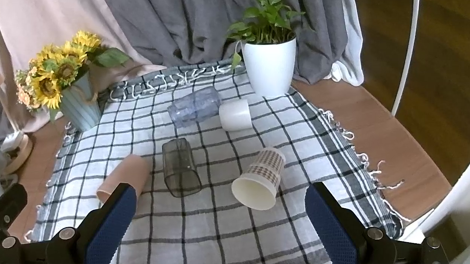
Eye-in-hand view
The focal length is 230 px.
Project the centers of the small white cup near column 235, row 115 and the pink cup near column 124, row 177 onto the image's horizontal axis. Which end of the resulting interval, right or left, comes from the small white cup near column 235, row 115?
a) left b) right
b) right
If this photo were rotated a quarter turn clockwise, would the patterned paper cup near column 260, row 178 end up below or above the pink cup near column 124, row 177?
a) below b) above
a) below
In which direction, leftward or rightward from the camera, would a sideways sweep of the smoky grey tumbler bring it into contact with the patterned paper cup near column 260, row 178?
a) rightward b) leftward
a) rightward
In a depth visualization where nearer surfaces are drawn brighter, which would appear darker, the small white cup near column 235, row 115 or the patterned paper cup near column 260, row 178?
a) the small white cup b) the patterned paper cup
a) the small white cup
